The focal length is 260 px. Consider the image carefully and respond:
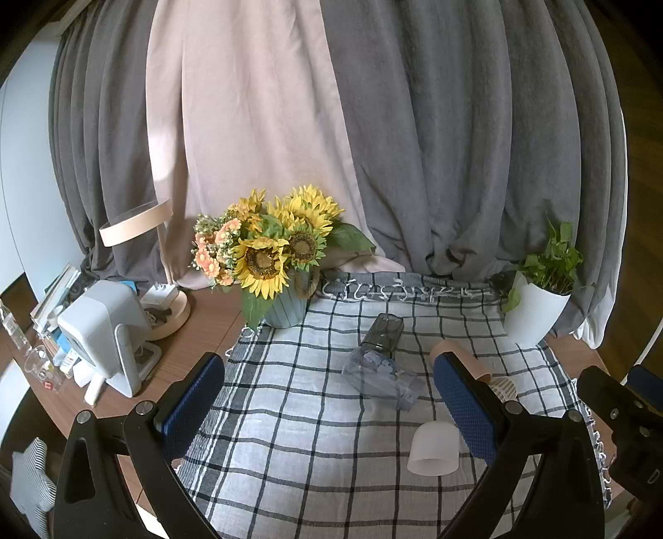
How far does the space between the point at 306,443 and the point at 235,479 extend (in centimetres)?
8.2

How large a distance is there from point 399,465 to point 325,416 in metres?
0.094

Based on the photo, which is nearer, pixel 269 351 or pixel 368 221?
pixel 269 351

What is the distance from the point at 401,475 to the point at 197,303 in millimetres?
428

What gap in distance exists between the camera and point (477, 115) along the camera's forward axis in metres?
0.275

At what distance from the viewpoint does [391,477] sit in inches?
6.91

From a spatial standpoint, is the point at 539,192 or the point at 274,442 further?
the point at 539,192

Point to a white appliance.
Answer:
(104, 332)

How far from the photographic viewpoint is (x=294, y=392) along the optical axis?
0.871ft

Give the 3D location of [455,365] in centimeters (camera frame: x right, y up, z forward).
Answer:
(4.7, -3.1, 8.3)

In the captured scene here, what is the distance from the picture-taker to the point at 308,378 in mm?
281

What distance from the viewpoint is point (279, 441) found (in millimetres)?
213

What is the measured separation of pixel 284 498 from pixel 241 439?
77mm

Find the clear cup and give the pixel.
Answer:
(379, 373)

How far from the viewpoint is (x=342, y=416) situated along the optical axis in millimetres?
239

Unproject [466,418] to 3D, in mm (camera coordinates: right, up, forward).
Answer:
(46, -45, 66)

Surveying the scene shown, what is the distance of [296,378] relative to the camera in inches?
11.04

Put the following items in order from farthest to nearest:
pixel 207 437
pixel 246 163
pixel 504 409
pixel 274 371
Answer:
pixel 246 163, pixel 274 371, pixel 207 437, pixel 504 409

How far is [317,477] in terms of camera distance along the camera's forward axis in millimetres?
184

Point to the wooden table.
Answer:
[199, 332]
